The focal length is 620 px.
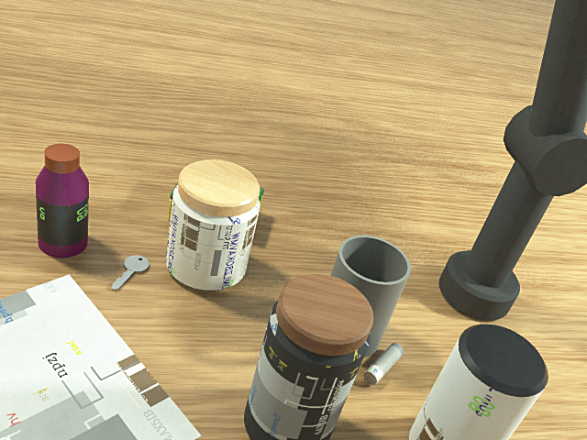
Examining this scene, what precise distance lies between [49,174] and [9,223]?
0.106 meters

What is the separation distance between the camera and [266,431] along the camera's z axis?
0.459 metres

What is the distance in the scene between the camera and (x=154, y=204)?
2.288 feet

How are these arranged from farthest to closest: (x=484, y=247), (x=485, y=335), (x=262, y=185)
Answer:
(x=262, y=185) > (x=484, y=247) > (x=485, y=335)

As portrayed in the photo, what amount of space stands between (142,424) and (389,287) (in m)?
0.226

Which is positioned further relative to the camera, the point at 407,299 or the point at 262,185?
the point at 262,185

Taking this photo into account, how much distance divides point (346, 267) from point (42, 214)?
0.284 m

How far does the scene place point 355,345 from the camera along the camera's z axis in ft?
1.334

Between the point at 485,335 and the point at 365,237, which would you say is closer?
the point at 485,335

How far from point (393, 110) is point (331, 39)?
290 millimetres

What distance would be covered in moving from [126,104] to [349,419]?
1.807 ft

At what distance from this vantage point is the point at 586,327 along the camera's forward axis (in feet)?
2.245

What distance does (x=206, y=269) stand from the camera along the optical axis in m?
0.582

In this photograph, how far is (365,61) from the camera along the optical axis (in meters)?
1.189

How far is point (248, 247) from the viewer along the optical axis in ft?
1.954

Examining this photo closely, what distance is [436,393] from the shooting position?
471mm

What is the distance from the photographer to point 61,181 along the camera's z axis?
1.822 feet

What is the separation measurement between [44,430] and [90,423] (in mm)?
32

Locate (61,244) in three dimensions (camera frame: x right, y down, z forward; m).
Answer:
(-0.220, 0.023, 0.590)

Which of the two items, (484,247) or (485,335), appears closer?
(485,335)

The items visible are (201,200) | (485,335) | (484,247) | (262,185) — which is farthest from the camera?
(262,185)

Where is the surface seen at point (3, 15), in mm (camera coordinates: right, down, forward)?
(-474, -335, 1014)

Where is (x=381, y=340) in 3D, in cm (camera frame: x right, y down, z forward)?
(8.3, 11.4, 58.8)
